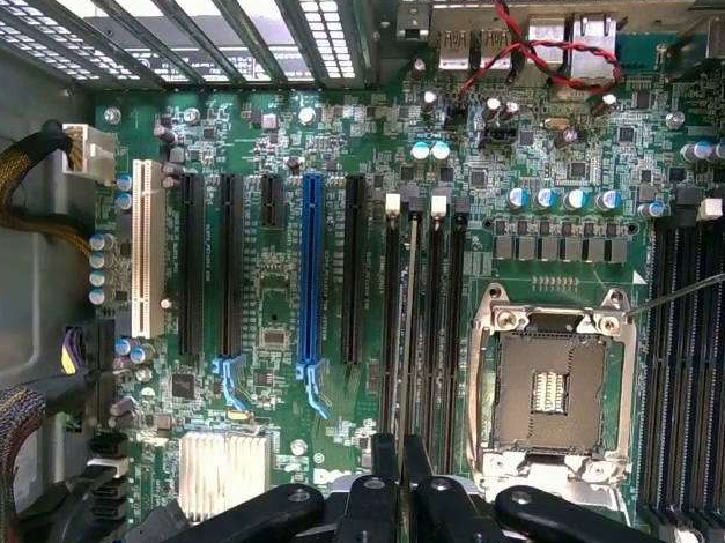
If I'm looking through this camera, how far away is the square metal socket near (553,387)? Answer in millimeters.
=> 217 millimeters
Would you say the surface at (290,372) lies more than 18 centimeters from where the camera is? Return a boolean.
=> True
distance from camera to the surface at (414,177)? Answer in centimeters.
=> 22.1 centimeters
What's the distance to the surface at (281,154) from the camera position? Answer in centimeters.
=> 22.6 centimeters
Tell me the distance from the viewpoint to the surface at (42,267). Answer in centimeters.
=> 21.0 centimeters
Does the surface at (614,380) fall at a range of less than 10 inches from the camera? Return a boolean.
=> True
